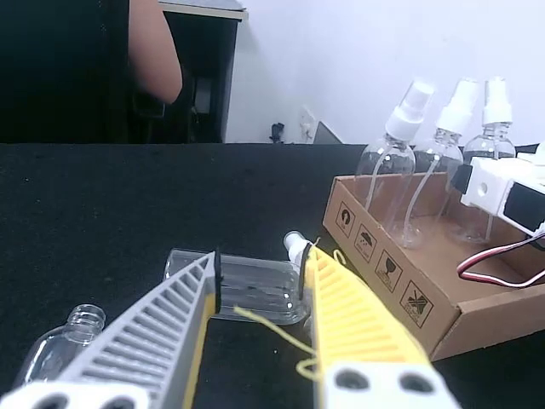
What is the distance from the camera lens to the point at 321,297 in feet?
0.348

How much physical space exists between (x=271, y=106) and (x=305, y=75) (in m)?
0.232

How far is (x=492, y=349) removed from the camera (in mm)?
272

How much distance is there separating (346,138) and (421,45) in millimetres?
411

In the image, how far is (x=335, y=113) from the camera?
4.363ft

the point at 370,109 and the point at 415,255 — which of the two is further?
the point at 370,109

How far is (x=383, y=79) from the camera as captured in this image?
3.526ft

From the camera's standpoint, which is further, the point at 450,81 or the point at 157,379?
the point at 450,81

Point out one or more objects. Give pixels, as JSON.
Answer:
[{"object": "yellow thread", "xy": [278, 331]}]

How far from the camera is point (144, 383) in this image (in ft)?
0.248

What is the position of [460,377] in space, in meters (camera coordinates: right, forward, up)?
(0.127, 0.250, -0.114)

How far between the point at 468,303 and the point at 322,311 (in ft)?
0.567

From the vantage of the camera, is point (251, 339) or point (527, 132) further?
point (527, 132)

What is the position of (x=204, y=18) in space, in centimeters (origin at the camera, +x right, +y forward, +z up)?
(-21.7, 146.5, 68.6)

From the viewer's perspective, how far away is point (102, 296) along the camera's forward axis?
0.262 meters

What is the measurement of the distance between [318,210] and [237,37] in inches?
52.34

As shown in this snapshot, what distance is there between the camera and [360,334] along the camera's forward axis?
0.091 m

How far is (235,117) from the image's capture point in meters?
1.717
